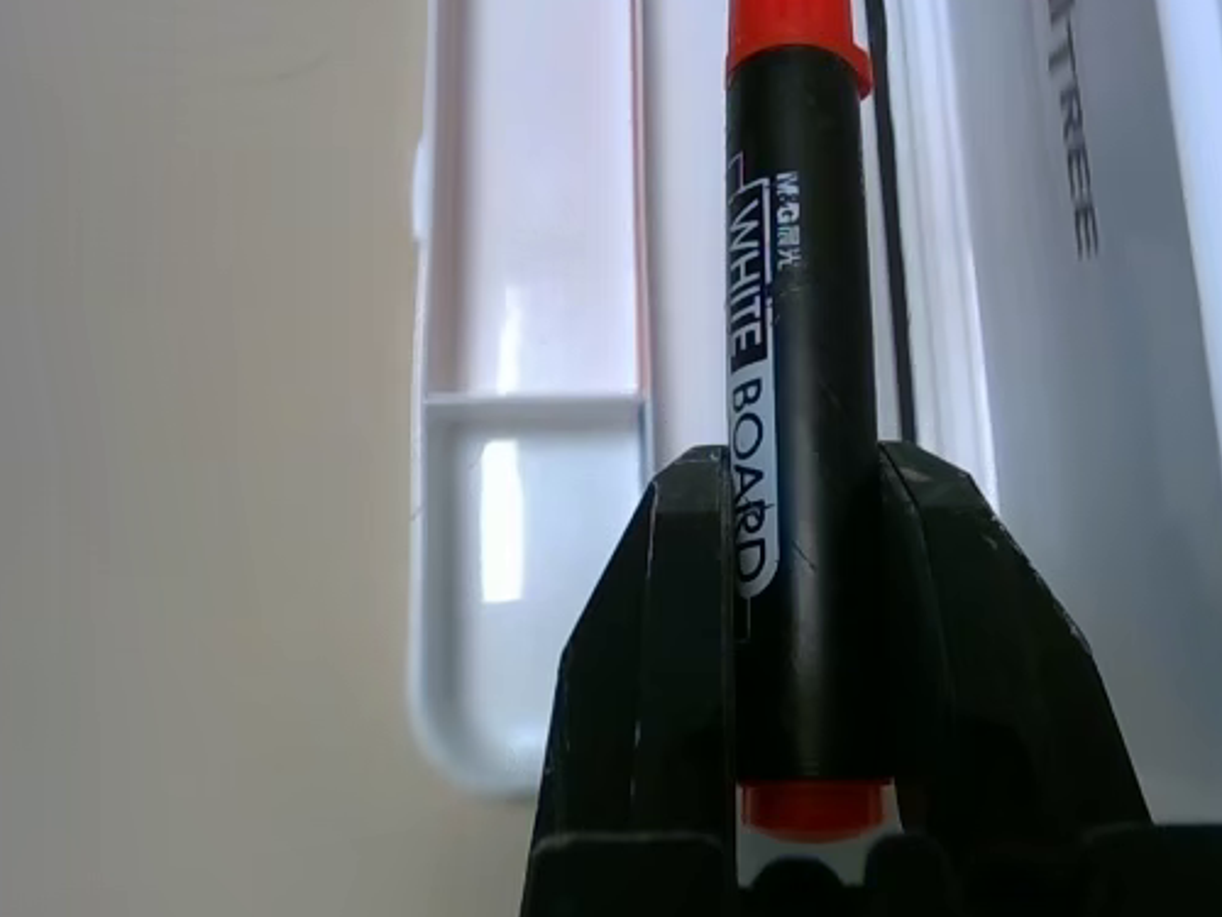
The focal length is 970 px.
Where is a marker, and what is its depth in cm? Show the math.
Position in the image: (797, 69)
Edges: (726, 362), (870, 359)
Size in the image = √((870 − 726)² + (362 − 359)²) = 144 px
True size ≈ 1.7 cm
Depth = focal length × true size / size in the image = 970 × 1.7 / 144 = 11.5 cm
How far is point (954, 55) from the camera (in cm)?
17.4
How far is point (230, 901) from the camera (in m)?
0.151
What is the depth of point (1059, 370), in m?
0.131
